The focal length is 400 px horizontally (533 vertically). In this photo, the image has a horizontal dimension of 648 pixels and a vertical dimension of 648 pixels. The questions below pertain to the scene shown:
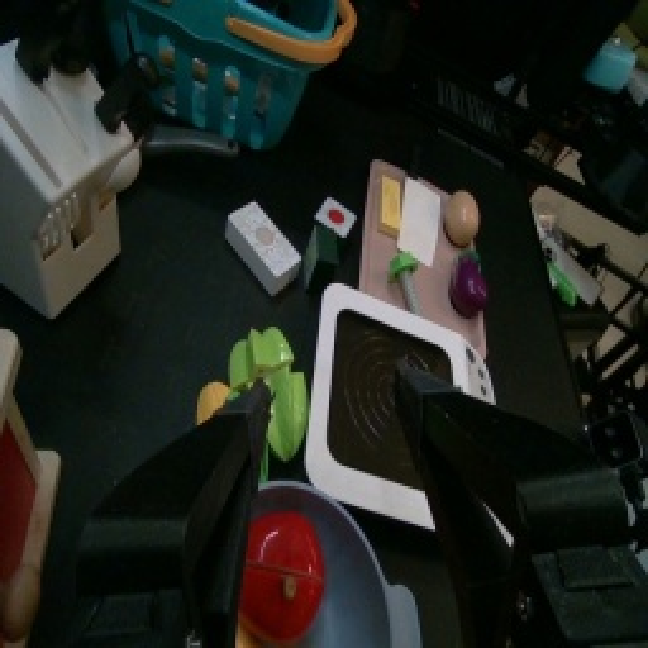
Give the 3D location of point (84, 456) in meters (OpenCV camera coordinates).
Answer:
(-0.158, 0.064, 0.258)

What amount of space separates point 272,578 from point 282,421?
0.267ft

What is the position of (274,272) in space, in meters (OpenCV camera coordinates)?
(-0.045, -0.037, 0.357)

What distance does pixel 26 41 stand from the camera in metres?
0.205

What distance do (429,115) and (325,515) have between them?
0.545 meters

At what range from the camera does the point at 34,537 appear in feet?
0.692

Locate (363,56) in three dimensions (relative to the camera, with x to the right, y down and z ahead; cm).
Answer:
(5.4, -28.7, 55.9)

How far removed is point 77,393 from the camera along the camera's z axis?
0.274 metres

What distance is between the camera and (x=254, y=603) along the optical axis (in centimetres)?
20.8

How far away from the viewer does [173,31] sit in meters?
0.357

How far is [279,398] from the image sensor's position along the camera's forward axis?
0.912ft

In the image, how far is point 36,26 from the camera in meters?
0.203

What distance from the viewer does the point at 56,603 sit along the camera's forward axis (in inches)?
8.67

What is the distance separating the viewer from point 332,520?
0.787 ft
